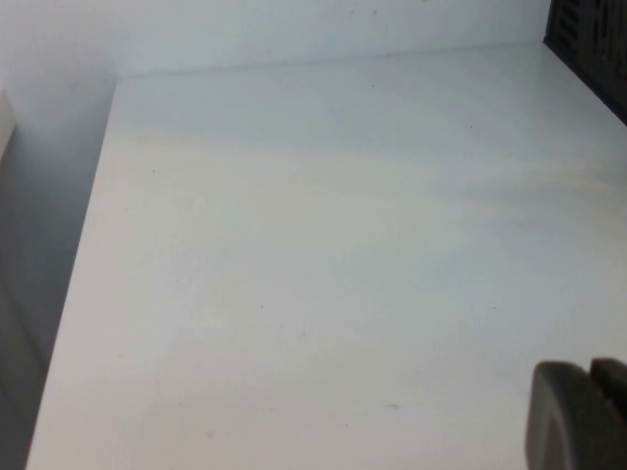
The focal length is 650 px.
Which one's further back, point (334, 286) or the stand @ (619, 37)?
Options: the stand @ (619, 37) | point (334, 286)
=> the stand @ (619, 37)
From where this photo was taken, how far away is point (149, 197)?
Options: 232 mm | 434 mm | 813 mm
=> 434 mm
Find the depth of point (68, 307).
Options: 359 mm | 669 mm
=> 359 mm
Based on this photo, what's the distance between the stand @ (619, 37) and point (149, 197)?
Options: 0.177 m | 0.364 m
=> 0.364 m
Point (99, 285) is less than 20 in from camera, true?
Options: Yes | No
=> Yes
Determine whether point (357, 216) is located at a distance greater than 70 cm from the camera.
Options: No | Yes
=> No
